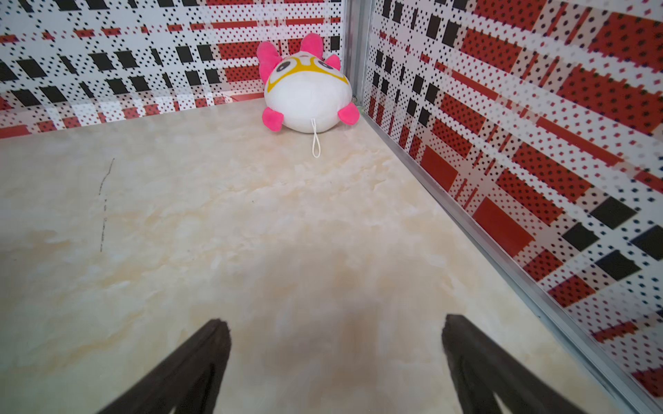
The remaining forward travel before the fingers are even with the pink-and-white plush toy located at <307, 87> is 11 in.
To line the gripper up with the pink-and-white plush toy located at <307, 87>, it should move 1 in left and 3 in up.
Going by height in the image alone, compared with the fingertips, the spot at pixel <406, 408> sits lower.
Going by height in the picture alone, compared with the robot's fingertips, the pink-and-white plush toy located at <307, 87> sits higher.
